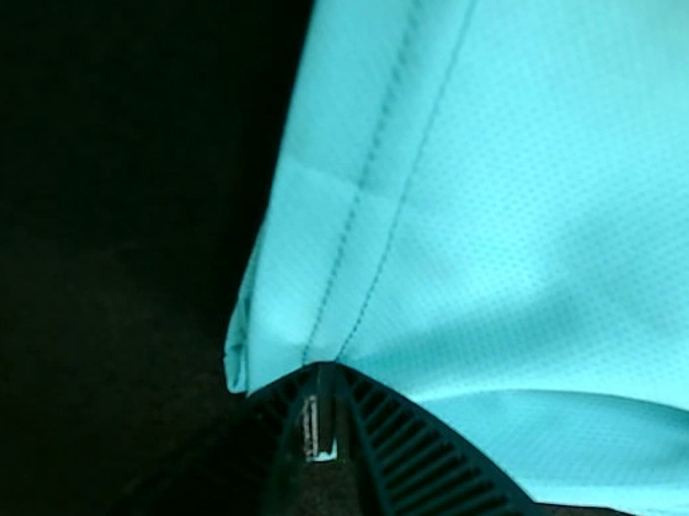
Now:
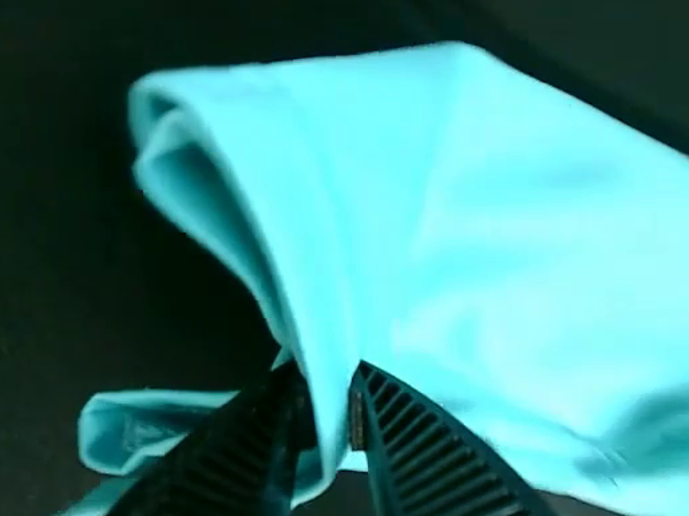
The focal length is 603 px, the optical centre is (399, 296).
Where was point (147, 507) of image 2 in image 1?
on the gripper
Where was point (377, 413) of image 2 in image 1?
on the gripper
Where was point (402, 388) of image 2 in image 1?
on the gripper
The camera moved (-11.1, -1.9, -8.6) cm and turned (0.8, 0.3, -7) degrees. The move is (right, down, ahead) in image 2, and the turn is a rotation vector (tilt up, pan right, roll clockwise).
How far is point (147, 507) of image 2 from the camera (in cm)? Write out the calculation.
In image 1: it moves with the camera, so can't triangulate
Depth ≈ 8.4 cm
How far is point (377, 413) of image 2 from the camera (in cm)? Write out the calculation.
In image 1: it moves with the camera, so can't triangulate
Depth ≈ 11.1 cm
